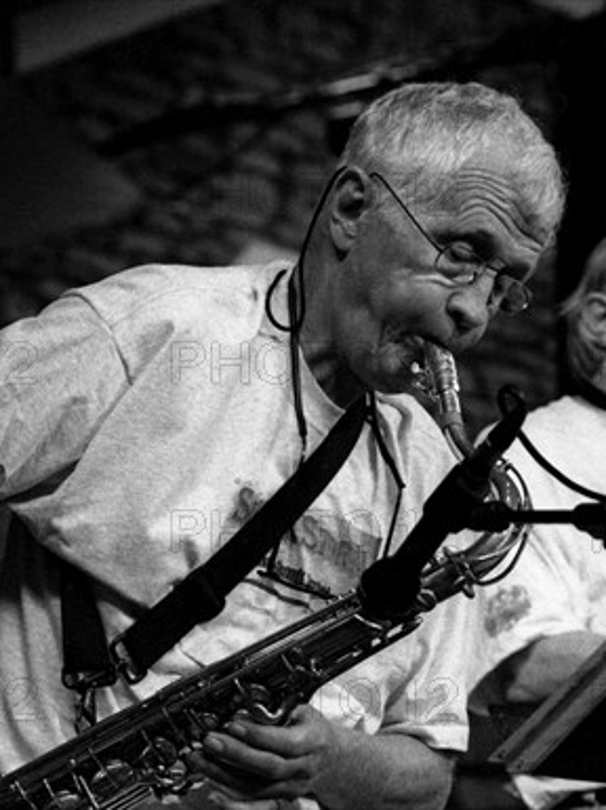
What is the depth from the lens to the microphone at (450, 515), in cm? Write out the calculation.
Opposite edges: (511, 394), (372, 620)
Physical span across the view ≈ 28.9 cm
Span in pixels = √((511 - 372)² + (620 - 394)²) = 265 px
Focal length ≈ 1980 px
Distance from the camera = focal length × physical span / span in pixels = 1980 × 28.9 / 265 = 215.9 cm
